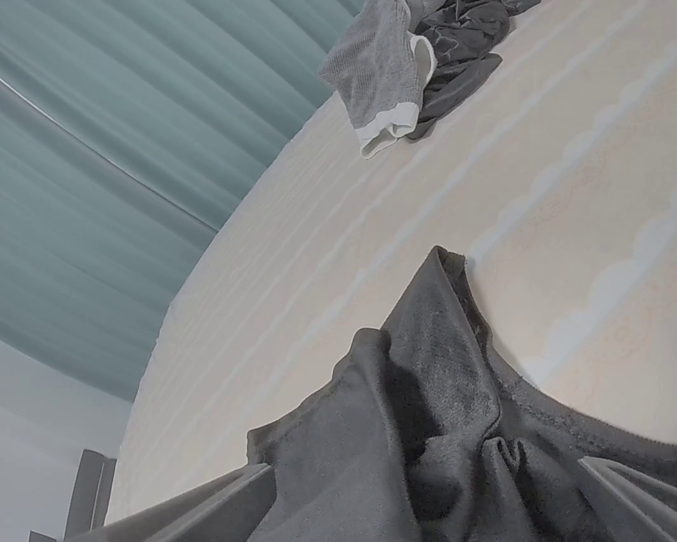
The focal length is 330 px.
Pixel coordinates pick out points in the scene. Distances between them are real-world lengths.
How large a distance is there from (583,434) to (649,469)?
0.084 feet

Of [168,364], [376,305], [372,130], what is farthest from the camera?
[168,364]

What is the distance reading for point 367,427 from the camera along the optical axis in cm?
13.7

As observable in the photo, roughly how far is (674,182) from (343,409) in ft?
0.632

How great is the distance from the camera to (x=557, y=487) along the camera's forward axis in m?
0.072

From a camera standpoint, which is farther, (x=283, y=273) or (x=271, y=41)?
(x=271, y=41)

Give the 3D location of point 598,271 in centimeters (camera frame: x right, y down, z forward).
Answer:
(10.7, -0.2, 11.0)

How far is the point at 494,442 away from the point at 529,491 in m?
0.020

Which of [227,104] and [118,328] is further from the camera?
[118,328]

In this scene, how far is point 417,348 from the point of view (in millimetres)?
152

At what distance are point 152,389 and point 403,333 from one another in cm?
94.2

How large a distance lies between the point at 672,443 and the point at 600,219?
102 millimetres

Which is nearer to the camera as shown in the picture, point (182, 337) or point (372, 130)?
point (372, 130)

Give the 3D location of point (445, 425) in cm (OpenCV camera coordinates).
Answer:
(4.2, 6.3, 12.0)

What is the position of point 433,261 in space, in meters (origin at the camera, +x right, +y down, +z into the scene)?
(0.048, -0.005, 0.164)

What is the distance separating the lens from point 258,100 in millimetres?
1442

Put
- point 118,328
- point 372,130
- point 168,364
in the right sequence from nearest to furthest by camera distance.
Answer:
point 372,130, point 168,364, point 118,328

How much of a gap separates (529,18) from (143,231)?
6.084ft

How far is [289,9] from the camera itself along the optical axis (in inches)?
49.19

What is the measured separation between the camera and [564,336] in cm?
10.9

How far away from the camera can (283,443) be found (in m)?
0.189

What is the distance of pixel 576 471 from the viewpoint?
0.069 meters

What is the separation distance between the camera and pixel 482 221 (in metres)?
0.185
